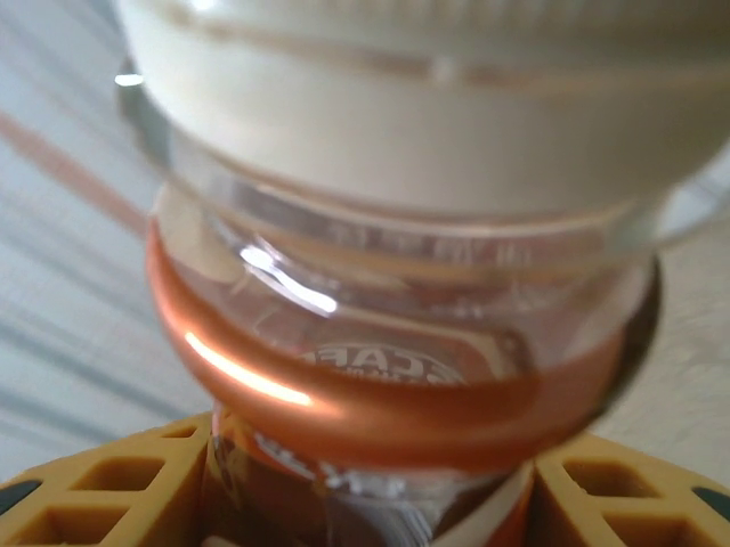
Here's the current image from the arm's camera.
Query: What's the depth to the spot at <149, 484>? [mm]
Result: roughly 66 millimeters
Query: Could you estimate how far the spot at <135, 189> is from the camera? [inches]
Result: roughly 27.3 inches
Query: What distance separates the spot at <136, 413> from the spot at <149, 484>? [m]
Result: roughly 0.747 meters
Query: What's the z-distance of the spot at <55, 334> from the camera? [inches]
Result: roughly 25.0 inches
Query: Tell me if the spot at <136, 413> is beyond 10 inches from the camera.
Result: yes
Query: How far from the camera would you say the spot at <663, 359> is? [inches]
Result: roughly 17.1 inches
